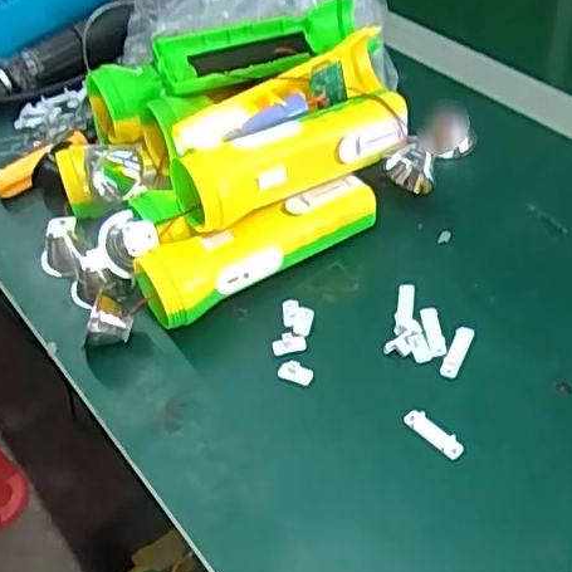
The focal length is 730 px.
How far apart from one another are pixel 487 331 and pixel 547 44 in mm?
856

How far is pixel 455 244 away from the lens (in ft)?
1.650

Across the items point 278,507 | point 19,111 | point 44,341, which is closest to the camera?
point 278,507

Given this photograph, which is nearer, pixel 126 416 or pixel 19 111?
pixel 126 416

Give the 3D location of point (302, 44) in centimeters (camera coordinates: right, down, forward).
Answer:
(1.3, -17.8, 56.1)

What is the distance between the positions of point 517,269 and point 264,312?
16.8 cm

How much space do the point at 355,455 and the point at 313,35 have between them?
344 millimetres

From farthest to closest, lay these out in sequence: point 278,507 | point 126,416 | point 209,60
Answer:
point 209,60 > point 126,416 > point 278,507

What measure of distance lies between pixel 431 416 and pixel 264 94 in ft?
0.786

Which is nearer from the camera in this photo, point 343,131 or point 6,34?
point 343,131

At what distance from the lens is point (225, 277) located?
1.509ft

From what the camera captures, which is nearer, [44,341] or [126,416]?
[126,416]

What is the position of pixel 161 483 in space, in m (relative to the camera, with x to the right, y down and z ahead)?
(-0.069, 0.110, 0.400)

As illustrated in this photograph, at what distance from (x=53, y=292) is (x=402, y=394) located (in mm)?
259

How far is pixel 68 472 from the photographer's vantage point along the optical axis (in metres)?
1.349

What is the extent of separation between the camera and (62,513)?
1315mm

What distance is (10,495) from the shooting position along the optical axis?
1.322 metres

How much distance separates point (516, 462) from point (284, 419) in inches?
5.16

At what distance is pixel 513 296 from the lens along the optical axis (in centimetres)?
46.2

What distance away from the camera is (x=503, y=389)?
41.6cm

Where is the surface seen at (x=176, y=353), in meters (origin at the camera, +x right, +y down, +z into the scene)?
(-0.070, 0.044, 0.469)

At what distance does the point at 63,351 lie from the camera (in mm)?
479

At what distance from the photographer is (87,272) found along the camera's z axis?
494 mm
